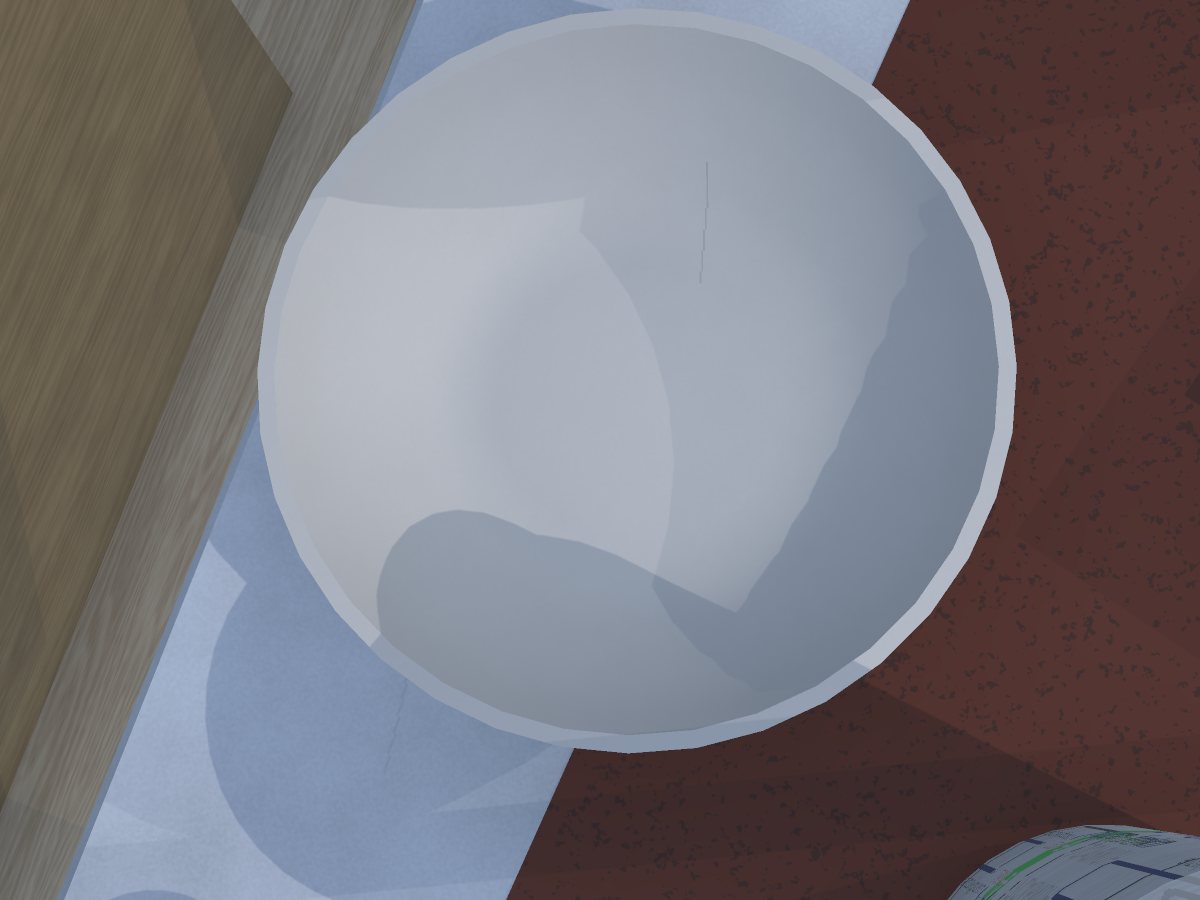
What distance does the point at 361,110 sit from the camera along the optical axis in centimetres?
123.4

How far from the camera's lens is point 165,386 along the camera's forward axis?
1199 mm

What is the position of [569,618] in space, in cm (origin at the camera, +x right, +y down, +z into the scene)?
(-0.6, 3.1, 34.3)

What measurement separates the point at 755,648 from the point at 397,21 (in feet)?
3.209

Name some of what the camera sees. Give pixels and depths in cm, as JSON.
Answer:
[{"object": "bowl", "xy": [636, 380], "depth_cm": 35.4}]

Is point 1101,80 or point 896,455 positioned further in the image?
point 1101,80

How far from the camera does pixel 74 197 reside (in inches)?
38.63

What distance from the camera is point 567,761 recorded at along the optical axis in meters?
0.348

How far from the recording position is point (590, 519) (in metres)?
0.351

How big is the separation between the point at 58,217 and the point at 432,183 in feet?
2.212

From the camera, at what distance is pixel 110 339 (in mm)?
1089

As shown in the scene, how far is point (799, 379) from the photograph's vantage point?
0.352m

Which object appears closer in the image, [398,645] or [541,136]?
[398,645]

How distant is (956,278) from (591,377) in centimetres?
7.1

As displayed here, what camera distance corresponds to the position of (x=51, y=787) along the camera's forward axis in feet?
3.856

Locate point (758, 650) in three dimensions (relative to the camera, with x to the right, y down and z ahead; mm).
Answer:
(28, 35, 331)

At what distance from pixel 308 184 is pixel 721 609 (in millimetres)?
934
